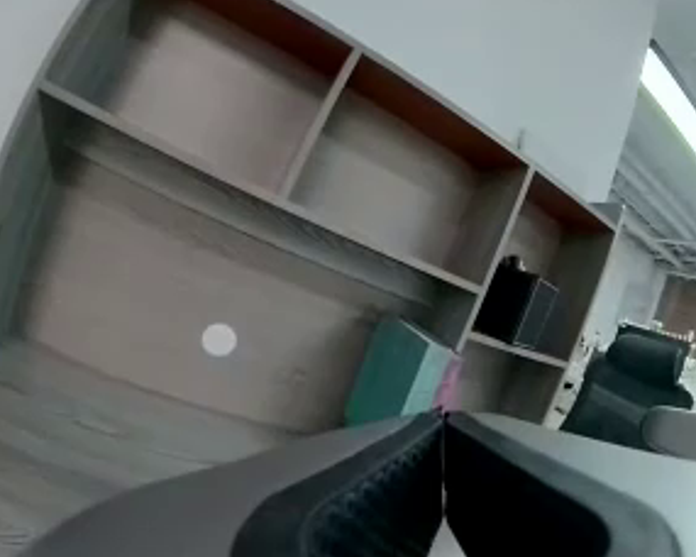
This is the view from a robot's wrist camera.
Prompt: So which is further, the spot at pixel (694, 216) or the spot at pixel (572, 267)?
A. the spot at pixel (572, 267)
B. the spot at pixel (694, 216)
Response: B

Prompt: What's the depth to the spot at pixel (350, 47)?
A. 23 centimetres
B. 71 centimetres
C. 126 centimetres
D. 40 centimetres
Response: D

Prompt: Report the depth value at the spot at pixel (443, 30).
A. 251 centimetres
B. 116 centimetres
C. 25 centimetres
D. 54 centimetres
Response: D

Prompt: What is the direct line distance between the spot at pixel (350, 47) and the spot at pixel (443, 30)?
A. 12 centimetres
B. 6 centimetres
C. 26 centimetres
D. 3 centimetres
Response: C

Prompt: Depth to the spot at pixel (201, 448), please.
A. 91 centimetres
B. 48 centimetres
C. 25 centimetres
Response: B

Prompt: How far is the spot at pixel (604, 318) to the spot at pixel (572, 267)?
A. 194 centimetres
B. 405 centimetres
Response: B

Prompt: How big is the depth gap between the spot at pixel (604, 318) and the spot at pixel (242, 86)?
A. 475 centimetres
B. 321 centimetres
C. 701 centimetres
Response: B

